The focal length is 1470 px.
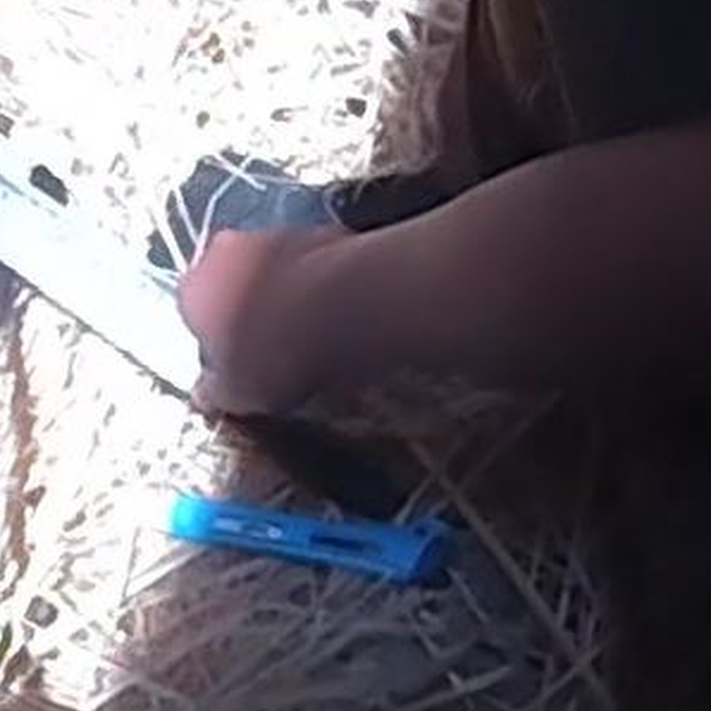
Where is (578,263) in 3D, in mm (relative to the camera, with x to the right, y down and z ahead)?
(62, -25, 414)

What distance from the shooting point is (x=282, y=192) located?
2.682ft

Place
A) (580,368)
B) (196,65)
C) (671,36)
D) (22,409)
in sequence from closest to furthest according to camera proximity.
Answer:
(580,368), (671,36), (22,409), (196,65)

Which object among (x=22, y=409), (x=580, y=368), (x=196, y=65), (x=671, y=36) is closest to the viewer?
(x=580, y=368)

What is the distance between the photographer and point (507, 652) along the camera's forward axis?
76.5 centimetres

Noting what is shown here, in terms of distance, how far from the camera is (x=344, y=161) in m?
0.911

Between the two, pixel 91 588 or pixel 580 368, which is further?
pixel 91 588

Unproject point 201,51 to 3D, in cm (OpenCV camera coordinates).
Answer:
(-8.9, -17.6, 89.8)

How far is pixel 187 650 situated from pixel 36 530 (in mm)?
100

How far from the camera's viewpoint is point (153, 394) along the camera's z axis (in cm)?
79.5

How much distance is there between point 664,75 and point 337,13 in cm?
42.5

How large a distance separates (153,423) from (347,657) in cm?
16.4

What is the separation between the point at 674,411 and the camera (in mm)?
438

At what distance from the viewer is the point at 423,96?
2.924 feet

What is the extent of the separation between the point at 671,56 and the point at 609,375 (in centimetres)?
13.1

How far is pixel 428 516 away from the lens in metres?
0.756

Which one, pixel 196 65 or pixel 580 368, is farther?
pixel 196 65

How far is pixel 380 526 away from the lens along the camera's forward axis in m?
0.750

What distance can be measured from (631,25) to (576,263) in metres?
0.131

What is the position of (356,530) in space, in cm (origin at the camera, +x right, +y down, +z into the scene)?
(0.1, 8.9, 74.3)

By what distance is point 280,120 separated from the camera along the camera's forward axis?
35.74 inches

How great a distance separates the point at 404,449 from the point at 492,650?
0.380ft

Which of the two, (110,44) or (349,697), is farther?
(110,44)
